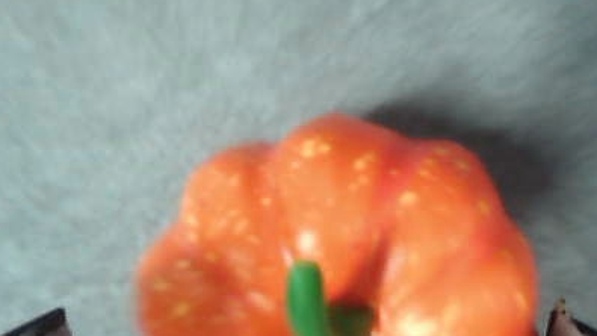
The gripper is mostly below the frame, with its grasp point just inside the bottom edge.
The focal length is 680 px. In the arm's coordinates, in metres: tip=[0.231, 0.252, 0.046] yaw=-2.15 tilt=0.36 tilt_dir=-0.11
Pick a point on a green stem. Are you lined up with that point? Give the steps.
Green stem: pixel (318, 315)
Where the gripper would land: (310, 327)
Gap right in the picture: about 0.005 m
Gap up in the picture: about 0.008 m
Picture right, in the arm's axes = (cos(yaw), sin(yaw)) = (cos(-2.15), sin(-2.15)) = (-0.547, -0.837)
Picture up, in the arm's axes = (-sin(yaw), cos(yaw)) = (0.837, -0.547)
Move = gap right * picture right + gap up * picture up = 0.005 * (-0.547, -0.837) + 0.008 * (0.837, -0.547) = (0.004, -0.009) m
Goal = tip + move = (0.231, 0.252) + (0.004, -0.009) = (0.235, 0.243) m
Length of the move = sqrt(0.004^2 + (-0.009)^2) = 0.010 m
Lined up (within 0.02 m)? 0.010 < 0.02, so yes
